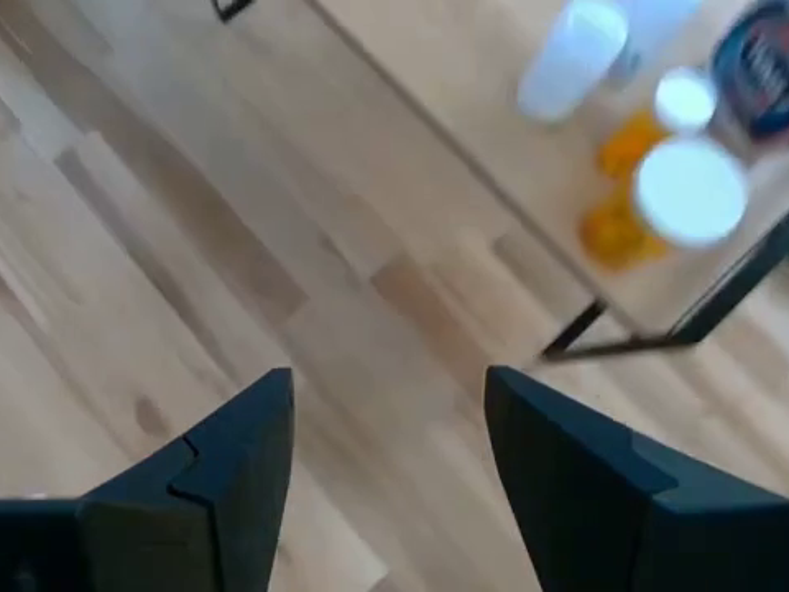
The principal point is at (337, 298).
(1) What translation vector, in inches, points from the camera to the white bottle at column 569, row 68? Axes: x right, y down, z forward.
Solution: 4.1, -4.2, 9.7
